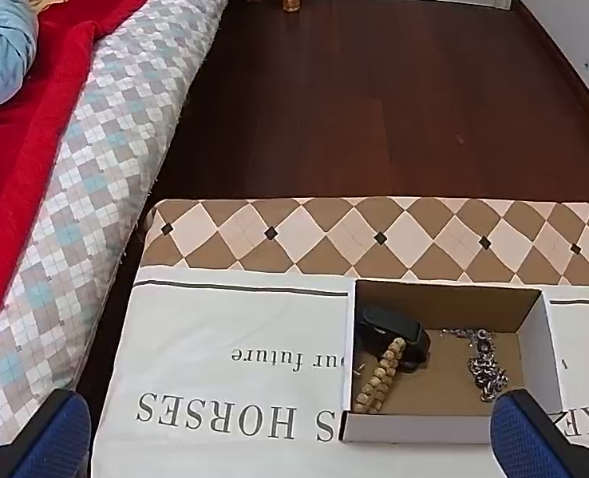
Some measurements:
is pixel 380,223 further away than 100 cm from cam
no
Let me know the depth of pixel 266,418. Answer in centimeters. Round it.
41 cm
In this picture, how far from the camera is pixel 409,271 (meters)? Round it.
0.50 m
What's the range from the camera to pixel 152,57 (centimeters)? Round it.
80 cm
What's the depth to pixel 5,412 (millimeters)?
391 mm
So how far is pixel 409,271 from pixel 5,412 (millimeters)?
432 mm
